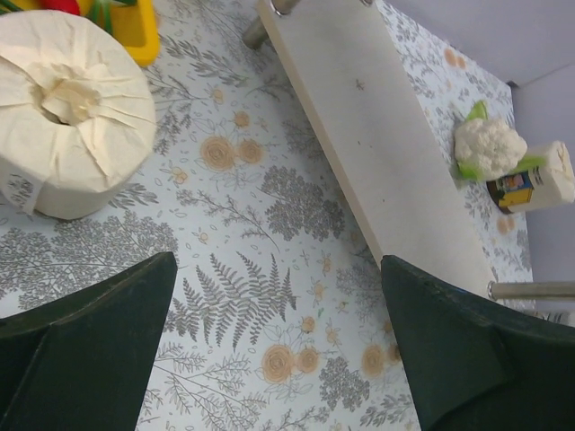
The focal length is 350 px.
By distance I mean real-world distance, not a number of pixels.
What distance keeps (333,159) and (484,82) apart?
0.591 metres

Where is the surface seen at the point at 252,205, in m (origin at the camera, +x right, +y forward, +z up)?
(-0.032, 0.398, 0.015)

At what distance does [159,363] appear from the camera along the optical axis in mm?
318

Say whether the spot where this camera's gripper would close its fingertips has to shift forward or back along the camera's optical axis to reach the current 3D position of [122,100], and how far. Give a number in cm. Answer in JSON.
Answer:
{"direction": "forward", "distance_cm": 7.9}

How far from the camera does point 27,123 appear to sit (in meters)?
0.197

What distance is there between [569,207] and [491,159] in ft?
0.973

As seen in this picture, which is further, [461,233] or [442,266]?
[461,233]

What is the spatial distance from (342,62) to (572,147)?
2.139ft

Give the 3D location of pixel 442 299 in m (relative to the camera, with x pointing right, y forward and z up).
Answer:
(0.043, 0.094, -0.022)

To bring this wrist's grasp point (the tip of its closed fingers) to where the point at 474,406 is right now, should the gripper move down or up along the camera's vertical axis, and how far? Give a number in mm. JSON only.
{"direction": "down", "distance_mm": 24}

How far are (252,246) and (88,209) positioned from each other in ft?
0.564

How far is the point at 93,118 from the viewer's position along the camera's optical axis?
0.712 feet

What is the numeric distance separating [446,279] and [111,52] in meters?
0.449

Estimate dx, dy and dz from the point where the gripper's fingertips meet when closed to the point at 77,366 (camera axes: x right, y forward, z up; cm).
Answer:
(-4.5, -7.0, -1.6)

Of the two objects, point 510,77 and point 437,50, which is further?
point 510,77

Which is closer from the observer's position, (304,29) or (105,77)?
(105,77)

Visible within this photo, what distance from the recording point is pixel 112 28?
32.8cm

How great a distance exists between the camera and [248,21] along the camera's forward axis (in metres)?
0.438

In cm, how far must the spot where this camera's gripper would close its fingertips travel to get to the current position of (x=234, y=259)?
23.2

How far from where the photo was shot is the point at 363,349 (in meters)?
0.452

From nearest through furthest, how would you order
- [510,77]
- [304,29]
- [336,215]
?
1. [304,29]
2. [336,215]
3. [510,77]

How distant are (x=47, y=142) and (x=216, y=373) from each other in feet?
0.830

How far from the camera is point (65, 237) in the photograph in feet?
0.967

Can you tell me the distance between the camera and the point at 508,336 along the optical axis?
0.067 m

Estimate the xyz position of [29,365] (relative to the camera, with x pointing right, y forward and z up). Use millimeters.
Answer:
(-46, 64, -27)

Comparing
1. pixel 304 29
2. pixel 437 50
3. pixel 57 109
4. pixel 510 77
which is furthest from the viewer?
pixel 510 77

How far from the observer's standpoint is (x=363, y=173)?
16.14 inches
